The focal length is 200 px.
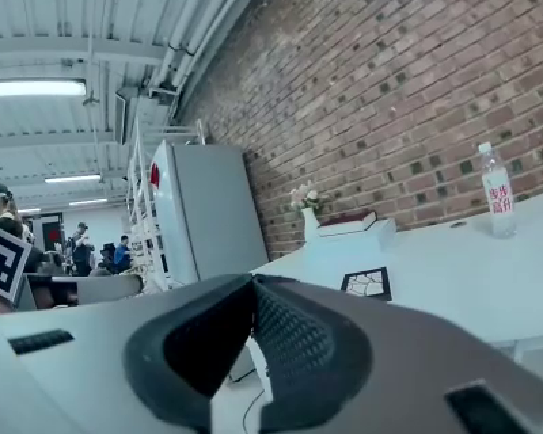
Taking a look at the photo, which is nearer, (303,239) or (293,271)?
(293,271)

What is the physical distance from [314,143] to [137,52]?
6.650 ft

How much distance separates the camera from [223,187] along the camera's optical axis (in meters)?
1.277

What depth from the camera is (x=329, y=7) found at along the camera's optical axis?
70.3cm

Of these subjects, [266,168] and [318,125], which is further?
[266,168]

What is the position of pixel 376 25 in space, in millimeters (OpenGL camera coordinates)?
(500, 803, -606)

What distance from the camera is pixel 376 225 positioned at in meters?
0.804

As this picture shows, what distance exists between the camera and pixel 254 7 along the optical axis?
103.0cm

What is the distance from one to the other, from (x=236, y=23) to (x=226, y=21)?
151mm

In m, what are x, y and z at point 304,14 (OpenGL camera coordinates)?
(0.229, 1.129, -0.807)

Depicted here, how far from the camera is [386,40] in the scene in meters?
0.613

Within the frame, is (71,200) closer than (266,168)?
No

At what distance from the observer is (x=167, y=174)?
1.079 metres

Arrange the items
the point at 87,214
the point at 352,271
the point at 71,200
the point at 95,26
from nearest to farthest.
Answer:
1. the point at 352,271
2. the point at 95,26
3. the point at 71,200
4. the point at 87,214

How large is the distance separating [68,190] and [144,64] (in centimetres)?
363.2

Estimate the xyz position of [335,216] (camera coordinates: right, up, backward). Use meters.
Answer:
(0.332, -0.002, -1.053)

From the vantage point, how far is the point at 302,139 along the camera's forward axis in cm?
108.7

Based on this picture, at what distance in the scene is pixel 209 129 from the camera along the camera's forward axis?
1826 millimetres

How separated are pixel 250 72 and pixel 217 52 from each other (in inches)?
25.59

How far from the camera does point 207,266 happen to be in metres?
1.138

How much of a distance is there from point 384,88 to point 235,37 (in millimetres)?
1348

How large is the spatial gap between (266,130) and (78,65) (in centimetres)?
230.0

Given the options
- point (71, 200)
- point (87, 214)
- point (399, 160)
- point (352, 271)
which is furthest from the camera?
point (87, 214)
